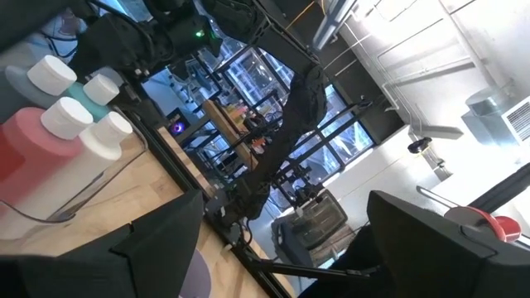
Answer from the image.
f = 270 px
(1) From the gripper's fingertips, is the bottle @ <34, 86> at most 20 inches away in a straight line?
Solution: yes
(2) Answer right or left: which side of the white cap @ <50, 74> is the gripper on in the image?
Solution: right
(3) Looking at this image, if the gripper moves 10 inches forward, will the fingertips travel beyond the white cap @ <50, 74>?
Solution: yes
